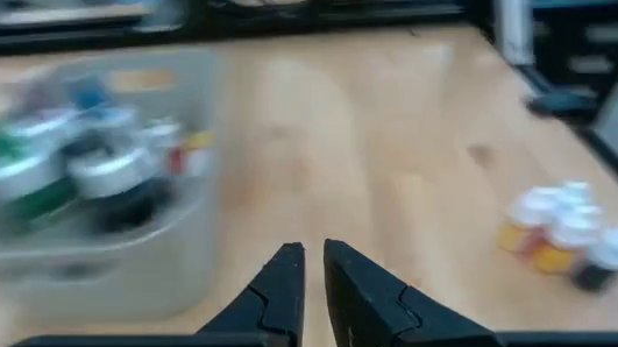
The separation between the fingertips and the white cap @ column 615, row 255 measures 19.4 centimeters.
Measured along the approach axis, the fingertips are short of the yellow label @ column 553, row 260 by 9.9 centimeters.
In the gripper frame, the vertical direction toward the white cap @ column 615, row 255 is down.
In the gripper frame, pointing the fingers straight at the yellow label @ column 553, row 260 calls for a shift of 15.7 centimeters to the right and 6.4 centimeters down.
